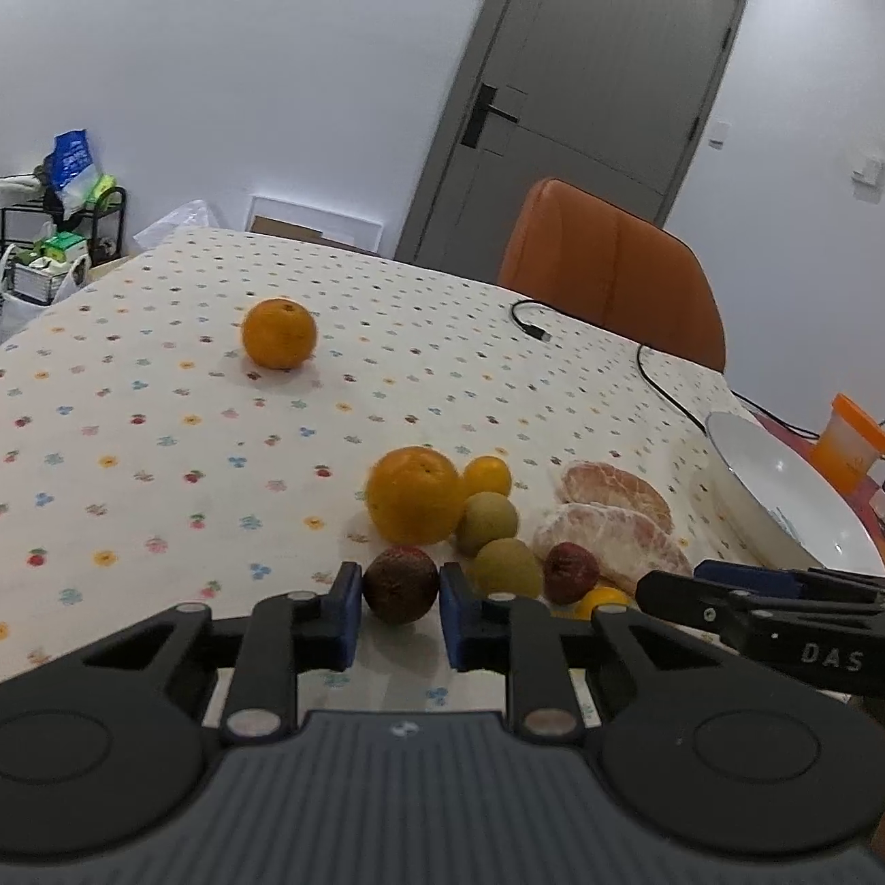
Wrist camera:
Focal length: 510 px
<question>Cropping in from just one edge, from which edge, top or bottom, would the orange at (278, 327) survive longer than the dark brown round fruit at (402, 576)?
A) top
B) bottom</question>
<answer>B)</answer>
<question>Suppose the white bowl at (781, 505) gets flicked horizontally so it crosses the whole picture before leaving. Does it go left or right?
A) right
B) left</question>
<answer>B)</answer>
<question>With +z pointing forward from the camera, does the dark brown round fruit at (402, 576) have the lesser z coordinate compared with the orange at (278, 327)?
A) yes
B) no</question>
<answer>A)</answer>
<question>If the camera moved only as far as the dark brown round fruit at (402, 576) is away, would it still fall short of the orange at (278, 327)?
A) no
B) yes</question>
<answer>B)</answer>
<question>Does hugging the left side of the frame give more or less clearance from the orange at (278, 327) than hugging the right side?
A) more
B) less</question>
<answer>B)</answer>
